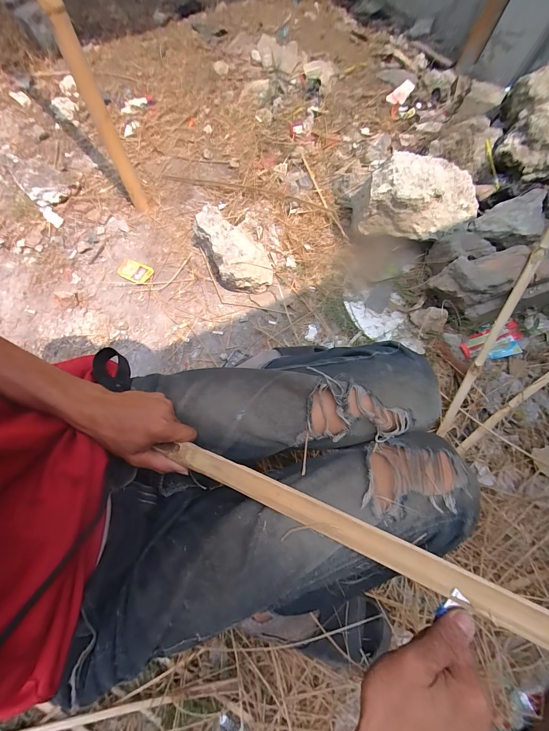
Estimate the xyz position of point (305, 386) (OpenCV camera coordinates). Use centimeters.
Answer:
(3.7, 2.5, 35.0)

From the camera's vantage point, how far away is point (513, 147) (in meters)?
0.872

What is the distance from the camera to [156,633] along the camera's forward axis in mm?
289

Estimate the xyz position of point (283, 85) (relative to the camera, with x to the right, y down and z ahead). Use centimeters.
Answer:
(4.0, -119.3, 125.2)

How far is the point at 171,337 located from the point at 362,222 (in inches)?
26.22

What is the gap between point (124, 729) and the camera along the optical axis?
0.528 metres

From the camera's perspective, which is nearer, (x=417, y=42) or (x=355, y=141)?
(x=355, y=141)

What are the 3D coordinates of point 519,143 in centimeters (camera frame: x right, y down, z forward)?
(72.4, -65.7, 86.8)

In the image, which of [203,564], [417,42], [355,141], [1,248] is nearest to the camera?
[203,564]

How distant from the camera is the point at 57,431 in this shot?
319mm

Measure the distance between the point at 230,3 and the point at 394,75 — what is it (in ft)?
2.440

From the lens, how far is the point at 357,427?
0.356 metres

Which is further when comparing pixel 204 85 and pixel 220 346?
pixel 204 85

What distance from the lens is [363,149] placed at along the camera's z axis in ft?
3.661

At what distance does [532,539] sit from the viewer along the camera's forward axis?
0.640 metres

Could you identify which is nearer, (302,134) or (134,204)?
(134,204)

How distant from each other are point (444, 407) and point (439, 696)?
0.658 metres

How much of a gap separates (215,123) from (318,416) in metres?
1.307

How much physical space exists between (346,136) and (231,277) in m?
0.784

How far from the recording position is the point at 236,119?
3.768ft

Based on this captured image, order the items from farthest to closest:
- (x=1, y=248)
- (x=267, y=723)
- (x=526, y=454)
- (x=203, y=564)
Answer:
(x=1, y=248) → (x=526, y=454) → (x=267, y=723) → (x=203, y=564)

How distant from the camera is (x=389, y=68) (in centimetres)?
128.0

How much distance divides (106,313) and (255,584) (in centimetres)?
85.0
